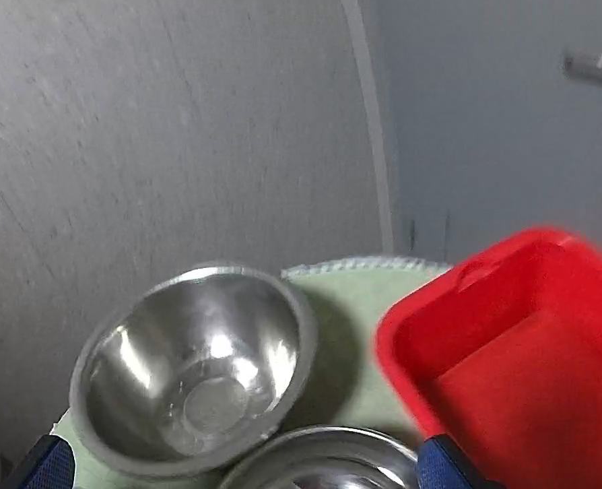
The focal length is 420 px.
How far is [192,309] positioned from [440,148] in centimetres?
103.9

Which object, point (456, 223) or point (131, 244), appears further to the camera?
point (456, 223)

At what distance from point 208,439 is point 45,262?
3.133 feet

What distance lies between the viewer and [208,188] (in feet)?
3.811

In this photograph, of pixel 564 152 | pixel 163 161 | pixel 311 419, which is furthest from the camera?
pixel 163 161

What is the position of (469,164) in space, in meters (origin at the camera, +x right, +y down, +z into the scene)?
(0.473, -0.239, 1.093)

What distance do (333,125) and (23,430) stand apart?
1.525 metres

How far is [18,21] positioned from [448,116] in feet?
3.654

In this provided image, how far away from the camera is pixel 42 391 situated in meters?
1.154

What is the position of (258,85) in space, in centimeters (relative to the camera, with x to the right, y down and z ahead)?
(-10.5, -44.4, 108.9)

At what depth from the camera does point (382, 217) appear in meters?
1.540

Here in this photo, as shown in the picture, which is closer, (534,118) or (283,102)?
(534,118)

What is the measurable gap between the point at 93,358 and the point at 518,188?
101.2cm

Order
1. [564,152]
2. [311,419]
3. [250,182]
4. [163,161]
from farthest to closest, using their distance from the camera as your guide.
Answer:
1. [250,182]
2. [163,161]
3. [564,152]
4. [311,419]

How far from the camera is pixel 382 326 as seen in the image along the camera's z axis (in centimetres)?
27.0

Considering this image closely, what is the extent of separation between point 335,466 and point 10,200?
104.7 centimetres

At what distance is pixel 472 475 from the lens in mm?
82

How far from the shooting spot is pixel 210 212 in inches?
47.20

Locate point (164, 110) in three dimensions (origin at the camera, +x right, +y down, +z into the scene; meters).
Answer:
(-0.336, -0.356, 0.998)

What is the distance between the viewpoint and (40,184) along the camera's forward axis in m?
0.908

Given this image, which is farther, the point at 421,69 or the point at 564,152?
the point at 421,69

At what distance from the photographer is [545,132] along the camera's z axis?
79.4 centimetres

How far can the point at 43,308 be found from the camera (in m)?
1.049
